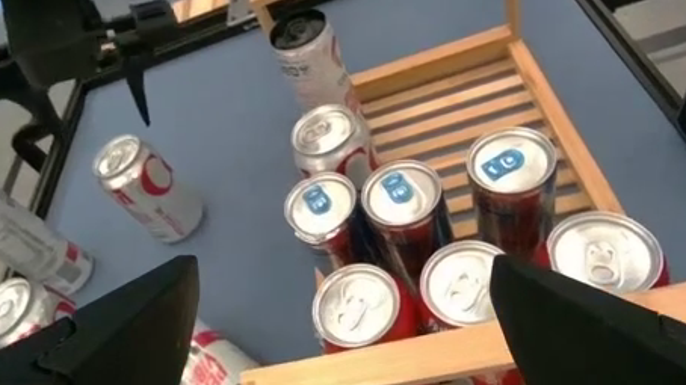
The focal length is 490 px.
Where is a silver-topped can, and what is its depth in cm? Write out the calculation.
Location: (511, 162)
Edge pixels: (472, 192), (555, 192)
Apparent span = 555 - 472 = 83 px
Actual span ≈ 4.9 cm
Distance from the camera = focal length * actual span / apparent span = 490 * 4.9 / 83 = 28.9 cm
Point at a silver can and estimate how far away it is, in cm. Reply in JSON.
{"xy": [20, 308], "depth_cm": 41.3}
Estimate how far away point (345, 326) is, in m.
0.287
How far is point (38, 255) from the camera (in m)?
0.502
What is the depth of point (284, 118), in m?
0.628
